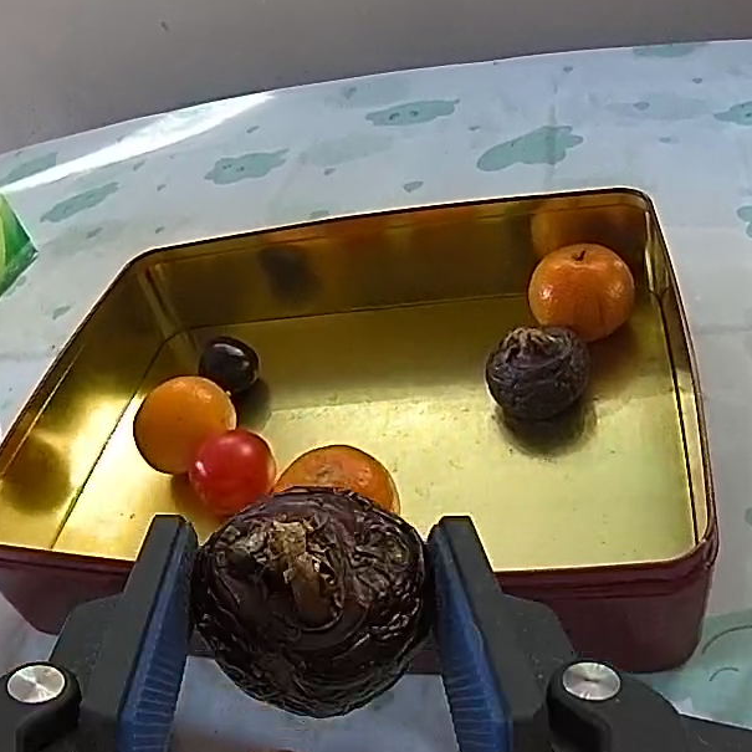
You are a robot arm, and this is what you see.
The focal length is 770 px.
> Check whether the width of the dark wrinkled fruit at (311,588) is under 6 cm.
yes
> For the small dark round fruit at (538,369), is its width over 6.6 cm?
no
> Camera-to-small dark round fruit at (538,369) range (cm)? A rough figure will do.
26 cm
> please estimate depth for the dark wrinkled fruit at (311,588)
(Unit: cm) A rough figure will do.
10 cm
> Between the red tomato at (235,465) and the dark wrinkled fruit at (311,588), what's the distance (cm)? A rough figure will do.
16 cm
